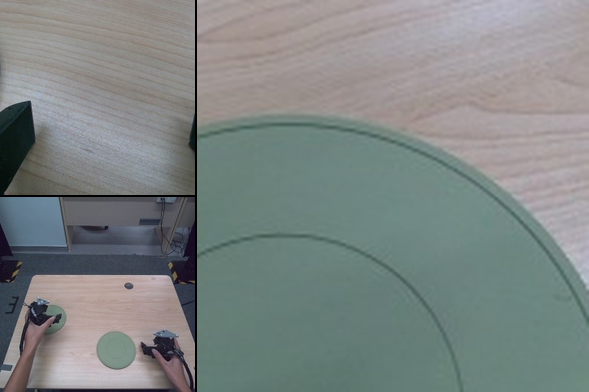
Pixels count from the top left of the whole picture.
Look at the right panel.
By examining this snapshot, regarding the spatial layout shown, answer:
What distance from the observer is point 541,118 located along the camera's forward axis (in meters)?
0.188

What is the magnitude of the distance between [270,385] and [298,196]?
5.1cm

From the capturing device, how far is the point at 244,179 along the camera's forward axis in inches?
6.66

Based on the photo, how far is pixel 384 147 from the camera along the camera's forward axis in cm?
17.3

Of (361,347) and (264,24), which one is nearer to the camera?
(361,347)

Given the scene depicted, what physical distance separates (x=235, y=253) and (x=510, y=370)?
0.073 metres

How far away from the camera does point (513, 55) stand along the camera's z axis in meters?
0.200

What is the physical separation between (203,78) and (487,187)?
0.091m

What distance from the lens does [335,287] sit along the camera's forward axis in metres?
0.150

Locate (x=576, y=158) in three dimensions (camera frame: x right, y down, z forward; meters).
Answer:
(0.052, -0.011, 0.182)

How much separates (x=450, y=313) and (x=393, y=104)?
69 millimetres

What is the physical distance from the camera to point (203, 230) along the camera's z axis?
161mm

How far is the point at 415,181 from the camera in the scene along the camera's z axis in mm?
167

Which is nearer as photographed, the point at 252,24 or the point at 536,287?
the point at 536,287

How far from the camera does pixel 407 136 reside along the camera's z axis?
174 millimetres

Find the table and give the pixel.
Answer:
(352, 4)

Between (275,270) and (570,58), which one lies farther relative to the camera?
(570,58)

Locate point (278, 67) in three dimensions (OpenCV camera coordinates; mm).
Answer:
(-36, -40, 192)
